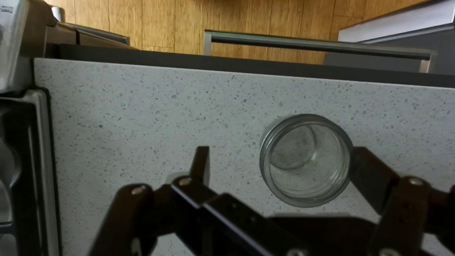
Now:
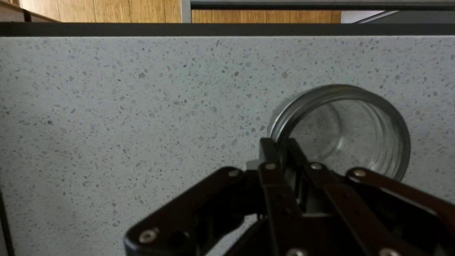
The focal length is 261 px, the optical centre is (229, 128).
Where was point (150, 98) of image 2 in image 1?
[178, 113]
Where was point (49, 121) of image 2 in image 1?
[100, 125]
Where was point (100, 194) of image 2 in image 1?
hidden
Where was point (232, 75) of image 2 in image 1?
[241, 101]
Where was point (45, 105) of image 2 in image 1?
[99, 113]
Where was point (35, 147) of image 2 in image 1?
[87, 144]
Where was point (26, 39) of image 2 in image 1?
[91, 64]
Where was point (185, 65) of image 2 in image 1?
[207, 91]
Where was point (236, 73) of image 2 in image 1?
[245, 100]
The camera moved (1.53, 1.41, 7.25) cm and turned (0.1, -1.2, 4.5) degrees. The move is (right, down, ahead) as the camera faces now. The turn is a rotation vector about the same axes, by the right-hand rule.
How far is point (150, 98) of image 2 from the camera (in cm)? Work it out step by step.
Match in image 1: (178, 113)
Lens distortion: small
With the camera's turn undone = (178, 113) rotated by (-0.1, 1.2, -4.5) degrees = (183, 117)
Disparity in x = 183 − 150 = 33 px
Pixels from centre = 183 − 229 = -46 px
Depth = (focal length × move right − pixels from centre × move ahead) / disparity = (261 × 1.53 − (-46) × 7.25) / 33 = (399.33 − (-333.5)) / 33 = 732.83 / 33 = 22.2 cm
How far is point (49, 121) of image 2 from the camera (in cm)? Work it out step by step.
Match in image 1: (100, 125)
Lens distortion: small
With the camera's turn undone = (100, 125) rotated by (-0.1, 1.2, -4.5) degrees = (107, 135)
Disparity in x = 107 − 49 = 58 px
Pixels from centre = 107 − 229 = -122 px
Depth = (focal length × move right − pixels from centre × move ahead) / disparity = (261 × 1.53 − (-122) × 7.25) / 58 = (399.33 − (-884.5)) / 58 = 1283.83 / 58 = 22.1 cm
